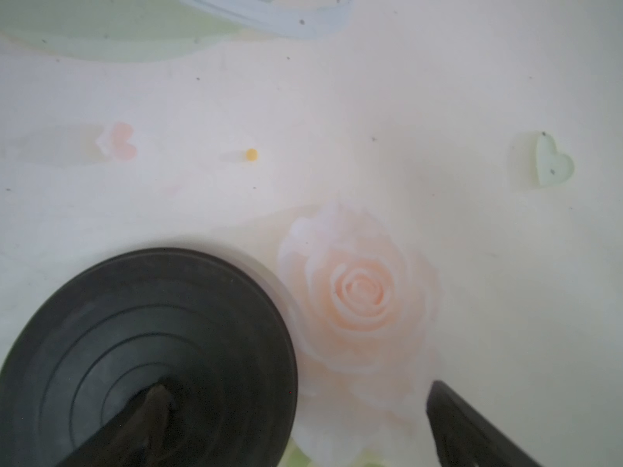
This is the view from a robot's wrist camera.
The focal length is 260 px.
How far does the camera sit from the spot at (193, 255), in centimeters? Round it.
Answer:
11 centimeters
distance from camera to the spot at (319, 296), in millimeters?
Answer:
129 millimeters
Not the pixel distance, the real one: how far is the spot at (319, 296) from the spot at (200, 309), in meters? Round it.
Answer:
0.06 meters
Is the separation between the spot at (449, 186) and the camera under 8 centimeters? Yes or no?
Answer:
no
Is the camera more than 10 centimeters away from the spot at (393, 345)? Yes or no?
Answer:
yes
